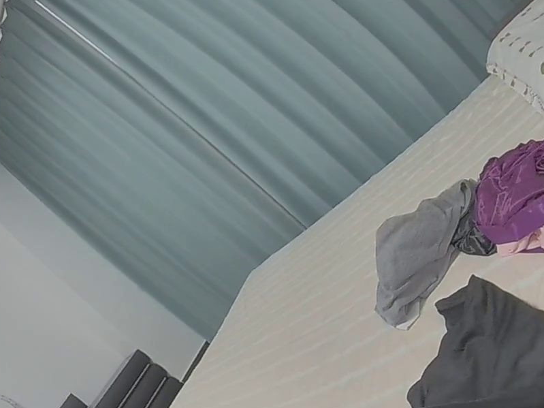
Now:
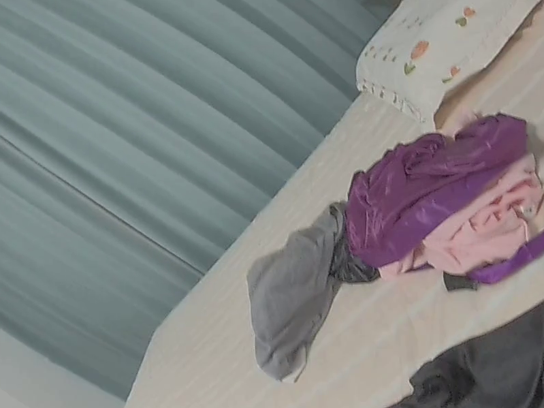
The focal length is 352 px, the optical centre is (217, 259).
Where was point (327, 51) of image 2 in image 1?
[457, 24]
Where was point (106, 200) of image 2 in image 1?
[221, 143]
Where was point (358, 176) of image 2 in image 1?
[492, 161]
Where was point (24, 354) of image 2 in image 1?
[117, 278]
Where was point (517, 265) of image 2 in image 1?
out of view
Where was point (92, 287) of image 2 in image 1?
[194, 224]
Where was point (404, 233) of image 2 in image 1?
[527, 219]
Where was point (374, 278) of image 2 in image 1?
[491, 252]
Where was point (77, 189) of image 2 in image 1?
[193, 129]
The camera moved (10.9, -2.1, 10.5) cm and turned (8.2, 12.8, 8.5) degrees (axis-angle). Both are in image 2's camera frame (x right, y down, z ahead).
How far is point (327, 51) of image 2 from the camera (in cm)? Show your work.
Same point in image 1: (457, 24)
Lens distortion: too large to triangulate
Estimated depth ≈ 133.6 cm
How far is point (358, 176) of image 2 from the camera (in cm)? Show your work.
Same point in image 1: (492, 161)
Lens distortion: too large to triangulate
Estimated depth ≈ 50.1 cm
